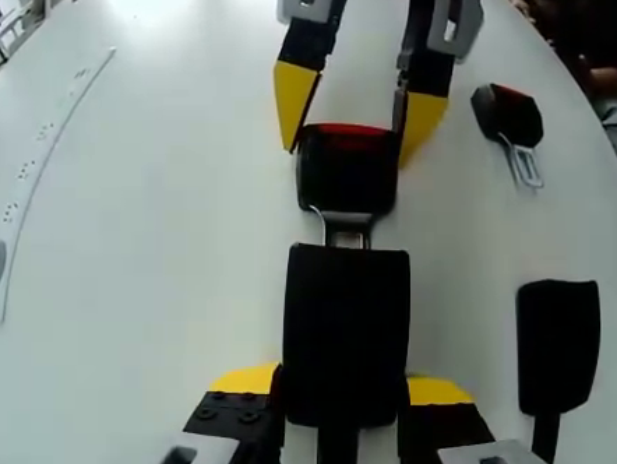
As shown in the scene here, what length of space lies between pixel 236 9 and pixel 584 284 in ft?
1.218

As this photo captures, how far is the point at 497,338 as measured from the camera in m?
0.123

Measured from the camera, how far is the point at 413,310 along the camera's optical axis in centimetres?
13.0

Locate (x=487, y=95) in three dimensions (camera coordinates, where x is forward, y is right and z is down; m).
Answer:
(0.162, 0.123, -0.096)

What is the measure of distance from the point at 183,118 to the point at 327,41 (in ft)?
0.371

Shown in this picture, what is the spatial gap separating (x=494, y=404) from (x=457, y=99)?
0.204 metres

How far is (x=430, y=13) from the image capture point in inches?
4.03

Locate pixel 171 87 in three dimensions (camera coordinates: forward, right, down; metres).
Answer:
(0.191, -0.108, -0.110)

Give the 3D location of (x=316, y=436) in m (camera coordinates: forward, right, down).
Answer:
(0.110, 0.001, 0.092)

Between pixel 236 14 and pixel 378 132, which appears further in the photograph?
pixel 236 14

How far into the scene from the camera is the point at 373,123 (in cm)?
17.3

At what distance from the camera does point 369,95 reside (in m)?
0.183

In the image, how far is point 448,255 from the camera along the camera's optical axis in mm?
141

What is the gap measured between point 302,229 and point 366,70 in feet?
0.447

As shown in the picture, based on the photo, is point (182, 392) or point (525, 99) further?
point (525, 99)

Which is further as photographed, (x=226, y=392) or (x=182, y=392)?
(x=182, y=392)

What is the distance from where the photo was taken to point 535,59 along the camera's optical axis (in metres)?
0.229

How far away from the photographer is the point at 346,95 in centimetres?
18.2

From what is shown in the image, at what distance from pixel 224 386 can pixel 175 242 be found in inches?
3.28

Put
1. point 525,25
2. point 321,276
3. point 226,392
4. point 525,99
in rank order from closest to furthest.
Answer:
1. point 226,392
2. point 321,276
3. point 525,99
4. point 525,25

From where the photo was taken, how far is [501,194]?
0.506 feet

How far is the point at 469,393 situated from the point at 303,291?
0.099 meters

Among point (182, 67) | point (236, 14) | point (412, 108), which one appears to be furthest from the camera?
point (236, 14)
